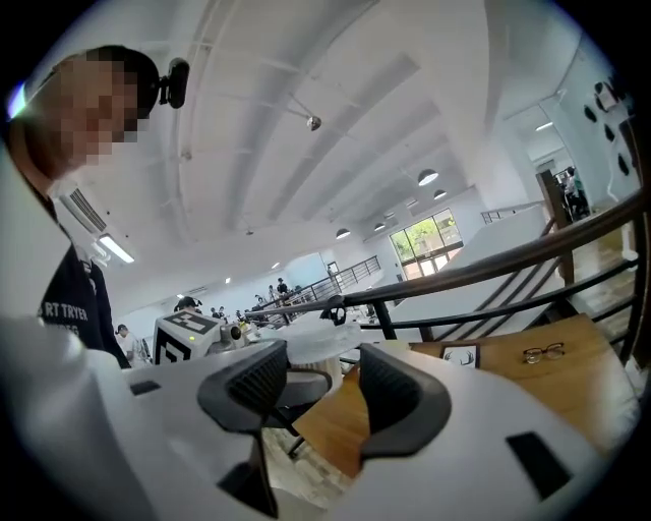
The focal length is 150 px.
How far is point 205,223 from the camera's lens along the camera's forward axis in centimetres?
331.8

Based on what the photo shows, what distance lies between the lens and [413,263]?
234.40 inches

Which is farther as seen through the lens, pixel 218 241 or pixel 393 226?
pixel 393 226

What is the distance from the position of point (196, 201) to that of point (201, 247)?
5.822 ft

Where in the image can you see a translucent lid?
(310, 345)

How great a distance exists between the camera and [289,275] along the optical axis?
568.6 cm

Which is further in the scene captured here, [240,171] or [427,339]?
[240,171]

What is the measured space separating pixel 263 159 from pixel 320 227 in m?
3.503

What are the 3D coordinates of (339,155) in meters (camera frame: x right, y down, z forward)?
(0.335, -2.607, 3.181)

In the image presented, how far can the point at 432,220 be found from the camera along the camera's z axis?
560.8 cm

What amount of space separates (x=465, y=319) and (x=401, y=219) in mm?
6150

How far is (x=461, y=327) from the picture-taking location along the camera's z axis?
148.9 centimetres

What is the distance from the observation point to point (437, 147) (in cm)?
334.0

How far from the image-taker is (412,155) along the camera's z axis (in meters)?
3.625

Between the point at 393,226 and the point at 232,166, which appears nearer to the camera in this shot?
the point at 232,166

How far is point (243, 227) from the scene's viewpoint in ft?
14.678

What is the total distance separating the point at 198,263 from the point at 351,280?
5.065m

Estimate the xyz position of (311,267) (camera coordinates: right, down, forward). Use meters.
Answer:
(-0.500, 0.068, 5.751)
